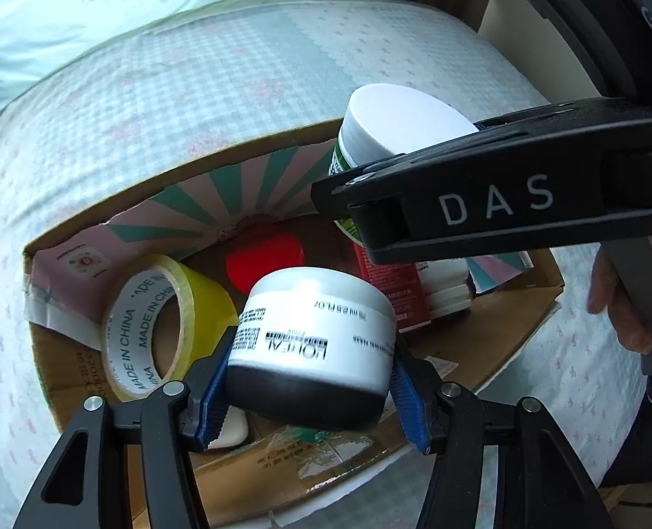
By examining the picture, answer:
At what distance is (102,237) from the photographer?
5.18 inches

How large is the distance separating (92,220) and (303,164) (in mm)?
133

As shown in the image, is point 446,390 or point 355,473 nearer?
point 446,390

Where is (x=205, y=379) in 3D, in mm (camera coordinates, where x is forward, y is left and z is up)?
(78, 37, -35)

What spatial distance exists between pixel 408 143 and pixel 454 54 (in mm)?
506

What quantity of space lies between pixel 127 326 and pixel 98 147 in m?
0.218

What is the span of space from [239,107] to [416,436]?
318mm

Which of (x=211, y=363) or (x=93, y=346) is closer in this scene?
(x=211, y=363)

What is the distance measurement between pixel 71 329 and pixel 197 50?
38.3cm

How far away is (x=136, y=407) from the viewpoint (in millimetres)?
65

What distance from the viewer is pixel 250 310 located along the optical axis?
0.094m

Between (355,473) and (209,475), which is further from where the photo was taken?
(209,475)

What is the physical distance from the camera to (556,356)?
243mm

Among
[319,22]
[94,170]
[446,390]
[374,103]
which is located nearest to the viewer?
[446,390]

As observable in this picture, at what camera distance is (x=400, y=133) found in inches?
3.72

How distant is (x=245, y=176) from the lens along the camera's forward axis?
0.530ft

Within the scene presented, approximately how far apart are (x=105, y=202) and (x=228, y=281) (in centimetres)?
11.1

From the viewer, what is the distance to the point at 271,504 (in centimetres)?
9.1

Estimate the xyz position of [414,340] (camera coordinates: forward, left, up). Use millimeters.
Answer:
(210, -68, -58)

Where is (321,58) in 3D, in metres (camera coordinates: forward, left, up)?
(0.318, 0.004, 0.275)

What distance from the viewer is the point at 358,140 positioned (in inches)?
3.83

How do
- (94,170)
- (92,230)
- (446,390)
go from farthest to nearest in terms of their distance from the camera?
(94,170)
(92,230)
(446,390)

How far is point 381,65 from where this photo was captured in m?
0.334
